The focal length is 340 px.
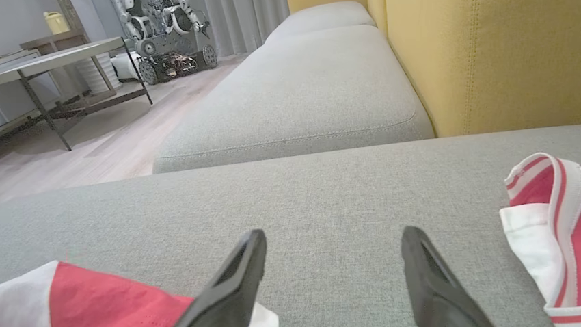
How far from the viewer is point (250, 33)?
3.766 m

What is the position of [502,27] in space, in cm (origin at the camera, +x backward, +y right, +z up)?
(-44.3, 28.2, 18.1)

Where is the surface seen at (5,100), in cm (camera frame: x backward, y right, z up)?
(-237.8, -182.4, 39.2)

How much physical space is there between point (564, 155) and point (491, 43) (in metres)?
0.207

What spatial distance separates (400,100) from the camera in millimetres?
653

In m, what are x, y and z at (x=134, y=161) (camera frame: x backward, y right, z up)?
(-1.692, -0.729, 0.004)

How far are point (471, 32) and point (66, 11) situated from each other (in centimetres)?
356.7

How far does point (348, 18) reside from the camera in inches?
70.38

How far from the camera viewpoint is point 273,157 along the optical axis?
24.95 inches

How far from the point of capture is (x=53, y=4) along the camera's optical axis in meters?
3.300

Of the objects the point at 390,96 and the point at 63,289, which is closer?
the point at 63,289

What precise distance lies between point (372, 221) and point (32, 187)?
1907 mm

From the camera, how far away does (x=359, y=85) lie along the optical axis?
72.8cm

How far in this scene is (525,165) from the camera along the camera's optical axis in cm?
21.9

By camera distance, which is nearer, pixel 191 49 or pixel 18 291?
pixel 18 291

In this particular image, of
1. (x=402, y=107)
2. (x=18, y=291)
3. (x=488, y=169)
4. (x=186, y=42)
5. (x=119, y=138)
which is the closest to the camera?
(x=18, y=291)

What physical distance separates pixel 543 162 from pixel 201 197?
335 mm

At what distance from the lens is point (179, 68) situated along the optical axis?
10.952ft

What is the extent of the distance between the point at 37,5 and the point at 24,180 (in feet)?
6.764

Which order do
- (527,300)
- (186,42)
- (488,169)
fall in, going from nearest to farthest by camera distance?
(527,300)
(488,169)
(186,42)

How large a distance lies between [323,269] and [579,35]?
18.41 inches

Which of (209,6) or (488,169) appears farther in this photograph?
(209,6)

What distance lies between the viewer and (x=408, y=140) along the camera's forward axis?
0.596 metres
